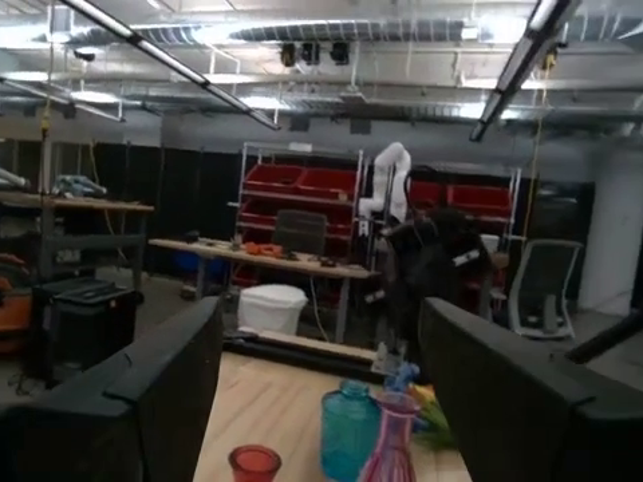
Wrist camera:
camera-to-surface at 174,206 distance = 4.55 m
the surface at 67,198 depth estimate = 3.22 m
real distance the surface at 67,198 to the surface at 640,288 = 5.24 m
viewer distance to the surface at 640,288 = 4.38 m
nearer the camera, the surface at 22,378 or the surface at 366,70 = the surface at 22,378
